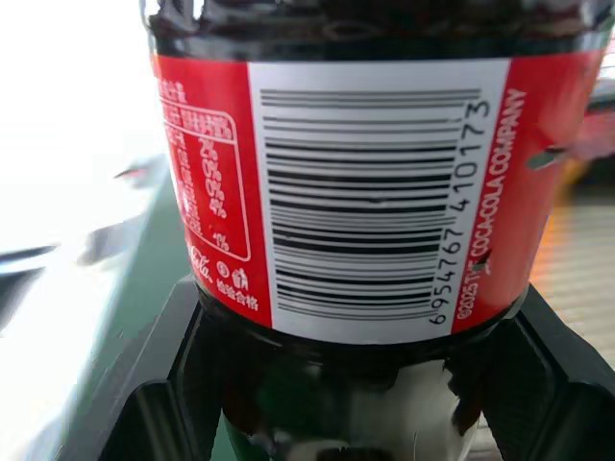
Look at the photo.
In the comparison between the spot at column 125, row 217 and the cola bottle at pixel column 376, row 192, the closer to the camera is the cola bottle at pixel column 376, row 192.
The camera sees the spot at column 430, row 302 at a depth of 5.6 cm.
The camera is separated from the spot at column 464, row 273 by 5.6 cm.
The camera is separated from the spot at column 309, row 56 by 4.4 cm.
By my estimate, the spot at column 199, row 172 is 5.7 cm from the camera.
From the lens, the spot at column 400, row 201 is about 5.1 cm away.
The distance from the cola bottle at pixel column 376, row 192 to the spot at column 309, row 56 is 1.9 cm.
